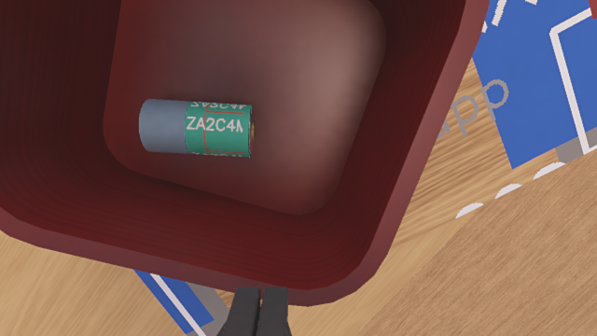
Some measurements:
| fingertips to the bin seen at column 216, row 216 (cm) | 6.0 |
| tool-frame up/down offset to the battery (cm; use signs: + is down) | -5.1 |
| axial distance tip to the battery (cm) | 5.2 |
